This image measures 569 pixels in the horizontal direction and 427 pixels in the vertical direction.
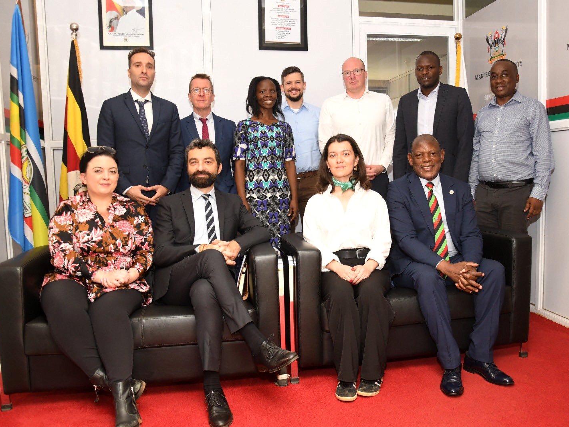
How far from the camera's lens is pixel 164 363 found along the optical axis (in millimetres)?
2351

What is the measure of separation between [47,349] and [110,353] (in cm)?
37

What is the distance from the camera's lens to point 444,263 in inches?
103

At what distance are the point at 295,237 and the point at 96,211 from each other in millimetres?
1112

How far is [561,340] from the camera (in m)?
3.00

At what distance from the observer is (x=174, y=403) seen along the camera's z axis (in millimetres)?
2346

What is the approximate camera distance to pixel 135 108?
3240 mm

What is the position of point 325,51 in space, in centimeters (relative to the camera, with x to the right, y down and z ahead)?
(39, -153, 446)

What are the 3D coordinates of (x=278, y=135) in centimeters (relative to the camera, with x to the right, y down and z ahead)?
(-4, -56, 342)

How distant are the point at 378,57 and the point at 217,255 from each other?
10.2 ft

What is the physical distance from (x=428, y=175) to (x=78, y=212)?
1988 millimetres

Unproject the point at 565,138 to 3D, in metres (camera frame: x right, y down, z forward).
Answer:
(1.97, -0.53, 3.29)

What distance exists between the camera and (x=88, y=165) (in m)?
2.52

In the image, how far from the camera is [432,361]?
2769 millimetres

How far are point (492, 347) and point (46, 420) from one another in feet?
7.44

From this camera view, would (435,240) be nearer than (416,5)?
Yes

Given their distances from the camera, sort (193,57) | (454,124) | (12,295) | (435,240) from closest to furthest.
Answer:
(12,295) → (435,240) → (454,124) → (193,57)

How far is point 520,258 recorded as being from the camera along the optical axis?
2664mm

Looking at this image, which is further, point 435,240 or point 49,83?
point 49,83

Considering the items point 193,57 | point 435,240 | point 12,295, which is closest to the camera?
point 12,295

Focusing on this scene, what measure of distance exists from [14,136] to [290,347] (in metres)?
2.09

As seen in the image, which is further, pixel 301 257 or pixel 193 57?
pixel 193 57

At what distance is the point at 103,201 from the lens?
2.58m
